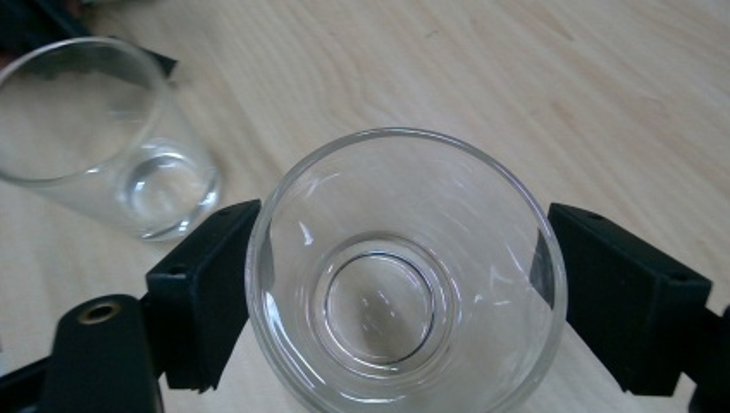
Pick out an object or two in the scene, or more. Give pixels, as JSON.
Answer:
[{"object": "clear empty drinking glass", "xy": [405, 284]}]

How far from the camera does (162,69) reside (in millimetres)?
238

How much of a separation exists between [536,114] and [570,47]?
71mm

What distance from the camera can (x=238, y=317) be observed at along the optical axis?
0.276 feet

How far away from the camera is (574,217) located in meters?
0.087

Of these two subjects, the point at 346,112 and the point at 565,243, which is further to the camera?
the point at 346,112

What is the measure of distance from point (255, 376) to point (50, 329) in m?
0.112

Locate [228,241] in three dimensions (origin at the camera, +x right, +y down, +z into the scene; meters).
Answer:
(-0.029, 0.007, 0.079)

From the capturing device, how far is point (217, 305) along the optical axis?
7.4 centimetres

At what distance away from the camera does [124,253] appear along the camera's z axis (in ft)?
0.689

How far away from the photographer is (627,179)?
0.749 feet

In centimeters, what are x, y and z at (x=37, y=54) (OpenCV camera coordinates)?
(-14.3, -6.7, 16.3)

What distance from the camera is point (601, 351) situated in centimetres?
7.9

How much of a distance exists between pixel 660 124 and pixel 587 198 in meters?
0.081

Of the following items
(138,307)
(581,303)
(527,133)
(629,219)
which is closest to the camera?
(138,307)

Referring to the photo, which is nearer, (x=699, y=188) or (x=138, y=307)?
(x=138, y=307)

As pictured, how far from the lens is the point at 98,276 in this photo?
205 mm
